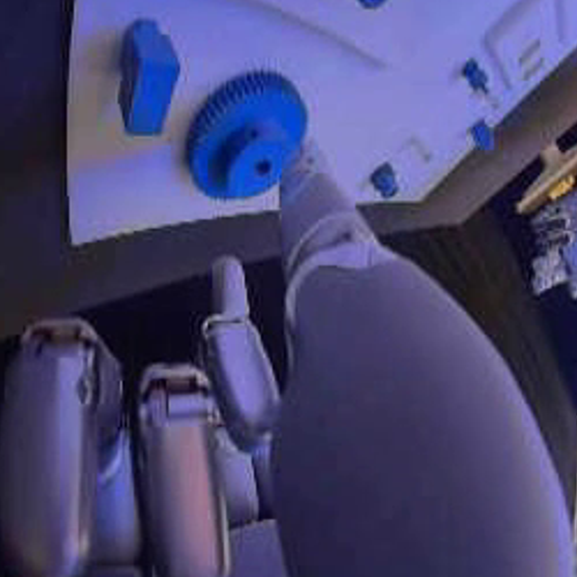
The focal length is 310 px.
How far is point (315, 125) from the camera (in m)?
0.161
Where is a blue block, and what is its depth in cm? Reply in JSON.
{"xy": [151, 72], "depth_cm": 6.4}
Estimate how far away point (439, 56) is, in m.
0.152
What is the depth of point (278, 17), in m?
0.092
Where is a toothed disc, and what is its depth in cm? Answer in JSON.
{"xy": [245, 132], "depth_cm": 11.8}
